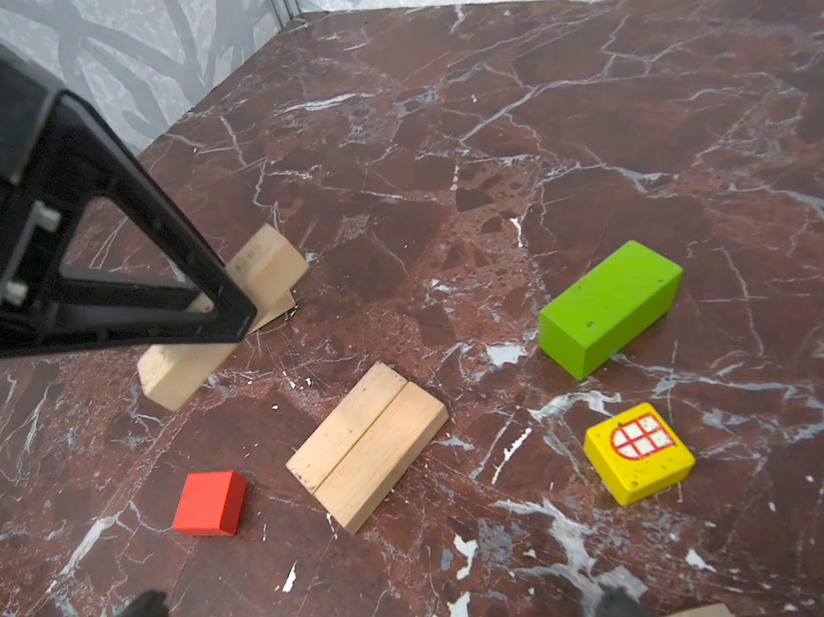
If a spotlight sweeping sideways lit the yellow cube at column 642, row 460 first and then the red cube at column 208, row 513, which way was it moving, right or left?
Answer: Left.
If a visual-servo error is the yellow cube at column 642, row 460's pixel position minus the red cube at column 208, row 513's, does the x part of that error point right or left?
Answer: Right.
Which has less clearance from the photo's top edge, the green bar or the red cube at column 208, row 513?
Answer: The green bar.
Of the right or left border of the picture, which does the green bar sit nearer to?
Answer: Right.
